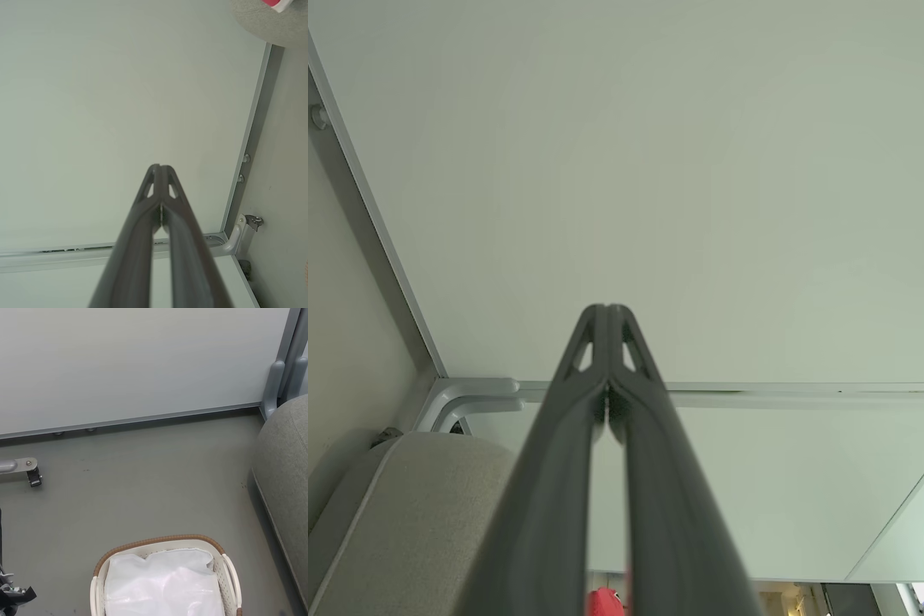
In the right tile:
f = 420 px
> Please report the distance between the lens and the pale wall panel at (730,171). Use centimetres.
62.6 cm
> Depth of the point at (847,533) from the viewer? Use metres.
1.171 m
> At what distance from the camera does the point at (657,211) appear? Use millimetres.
672 mm
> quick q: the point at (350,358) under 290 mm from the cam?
no
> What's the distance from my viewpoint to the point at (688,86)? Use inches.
22.4 in
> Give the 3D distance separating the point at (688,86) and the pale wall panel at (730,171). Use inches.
5.1 in
